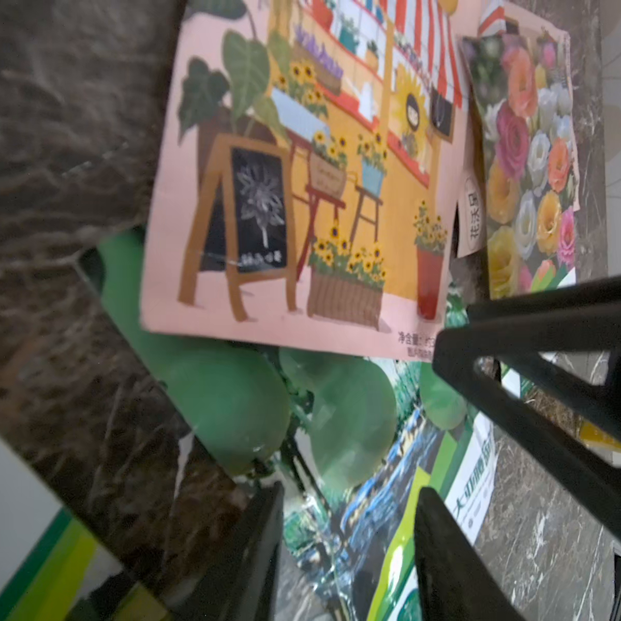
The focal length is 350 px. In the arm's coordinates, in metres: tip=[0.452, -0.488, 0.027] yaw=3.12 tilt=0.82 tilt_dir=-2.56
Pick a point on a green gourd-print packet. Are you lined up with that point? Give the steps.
Green gourd-print packet: pixel (335, 420)
Going straight down, the gripper lands at: (314, 485)
Offset right in the picture ≈ 0.008 m
Offset up in the picture ≈ 0.017 m
Picture right, in the arm's axes = (cos(yaw), sin(yaw)) = (cos(3.12), sin(3.12)) = (-1.000, 0.022)
Picture up, in the arm's axes = (-sin(yaw), cos(yaw)) = (-0.022, -1.000)
Move = offset right × picture right + offset up × picture up = 0.008 × (-1.000, 0.022) + 0.017 × (-0.022, -1.000) = (-0.008, -0.017) m
Goal = tip + move = (0.452, -0.488) + (-0.008, -0.017) = (0.444, -0.505) m
Length of the move = √((-0.008)² + (-0.017)²) = 0.019 m
Lined up (within 0.02 m)? 0.019 < 0.02, so yes
